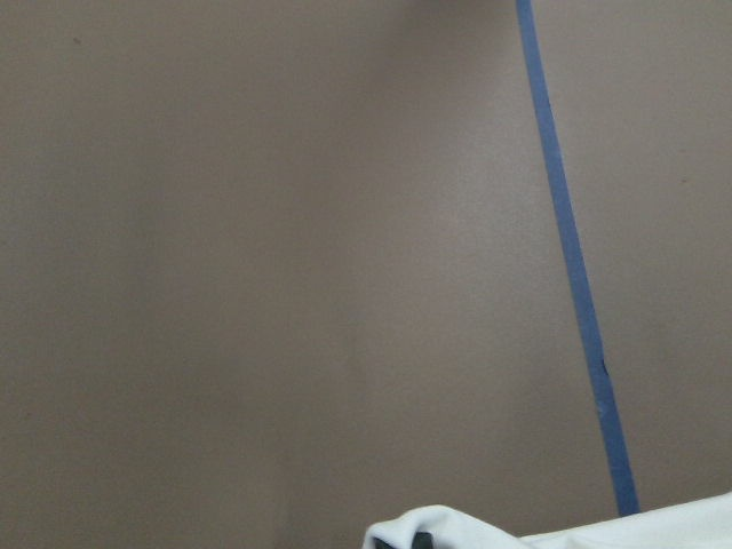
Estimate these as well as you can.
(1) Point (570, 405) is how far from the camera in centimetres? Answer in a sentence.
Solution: The camera is 25.1cm from point (570, 405).
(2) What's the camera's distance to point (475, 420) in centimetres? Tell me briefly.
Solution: Close to 24.7cm.
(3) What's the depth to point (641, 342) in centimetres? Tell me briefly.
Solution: 26.5cm or so.
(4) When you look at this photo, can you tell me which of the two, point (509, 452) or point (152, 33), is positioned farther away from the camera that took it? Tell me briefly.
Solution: Point (152, 33), by depth.
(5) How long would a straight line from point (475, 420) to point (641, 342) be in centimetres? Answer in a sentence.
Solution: I'd say 9.4cm.
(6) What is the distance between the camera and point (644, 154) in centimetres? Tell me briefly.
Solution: Maybe 30.6cm.
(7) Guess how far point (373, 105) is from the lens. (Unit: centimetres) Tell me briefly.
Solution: Close to 31.0cm.
